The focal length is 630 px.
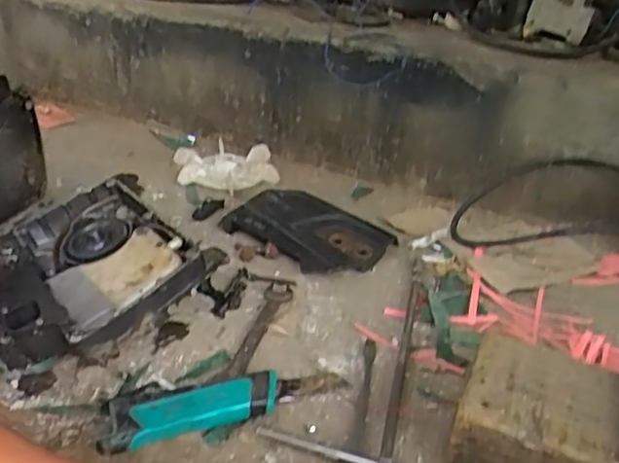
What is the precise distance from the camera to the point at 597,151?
70.0 cm

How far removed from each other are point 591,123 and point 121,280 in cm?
51.5

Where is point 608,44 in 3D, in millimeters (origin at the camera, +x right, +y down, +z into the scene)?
(362, -227, 760)

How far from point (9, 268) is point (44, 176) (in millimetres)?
174

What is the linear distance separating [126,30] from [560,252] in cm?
65.6

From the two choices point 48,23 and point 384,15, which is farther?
point 48,23

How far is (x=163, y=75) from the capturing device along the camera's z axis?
89.0 centimetres

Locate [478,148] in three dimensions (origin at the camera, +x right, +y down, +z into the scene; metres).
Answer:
(0.200, -0.098, 0.743)

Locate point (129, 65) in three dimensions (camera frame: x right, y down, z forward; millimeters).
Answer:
(-258, -239, 904)

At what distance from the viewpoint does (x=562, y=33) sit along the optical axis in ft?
2.568

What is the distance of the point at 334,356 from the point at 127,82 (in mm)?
595

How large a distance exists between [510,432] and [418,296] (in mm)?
228

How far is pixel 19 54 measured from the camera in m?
1.005

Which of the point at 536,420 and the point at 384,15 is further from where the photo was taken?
the point at 384,15

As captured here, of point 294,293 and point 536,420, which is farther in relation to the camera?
point 294,293

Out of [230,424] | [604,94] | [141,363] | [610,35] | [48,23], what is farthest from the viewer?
[48,23]

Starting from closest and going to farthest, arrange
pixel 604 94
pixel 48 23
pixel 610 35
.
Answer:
1. pixel 604 94
2. pixel 610 35
3. pixel 48 23

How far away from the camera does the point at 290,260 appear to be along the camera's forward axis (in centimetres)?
65.0

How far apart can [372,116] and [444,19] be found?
18.9 cm

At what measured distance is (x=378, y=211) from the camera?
76.3 cm

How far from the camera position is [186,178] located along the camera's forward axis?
0.795m

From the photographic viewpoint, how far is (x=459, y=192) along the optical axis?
2.547 ft

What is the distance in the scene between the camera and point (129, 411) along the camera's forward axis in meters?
0.437
